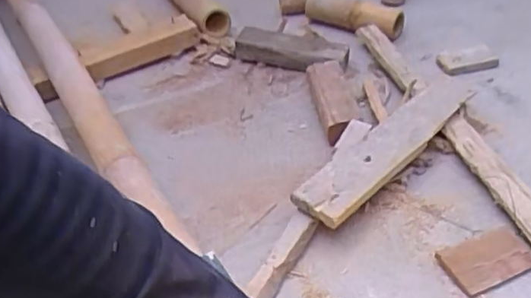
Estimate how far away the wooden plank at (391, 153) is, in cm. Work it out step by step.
Opposite edges: (309, 215), (458, 82)
Physical size ~ 30.1 cm
Size in the image = sqrt((458 - 309)**2 + (215 - 82)**2) = 200 px
Focal length ~ 610 px
Distance from the camera = focal length * physical size / size in the image = 610 * 30.1 / 200 = 91.8 cm
